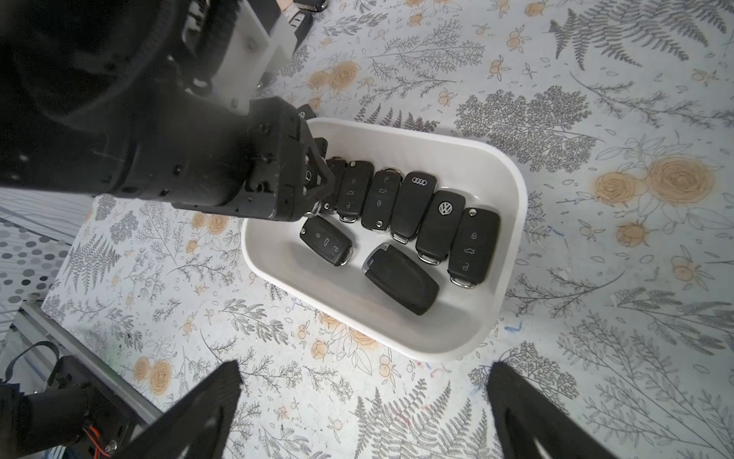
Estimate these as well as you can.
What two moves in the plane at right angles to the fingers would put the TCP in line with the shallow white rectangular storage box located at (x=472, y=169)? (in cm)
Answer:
Approximately 9.6 centimetres to the right and 3.0 centimetres up.
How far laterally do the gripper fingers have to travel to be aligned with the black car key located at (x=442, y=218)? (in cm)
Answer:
Probably 7.4 centimetres to the right.
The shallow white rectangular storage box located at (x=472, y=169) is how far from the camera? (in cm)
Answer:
The depth is 22.9 centimetres.
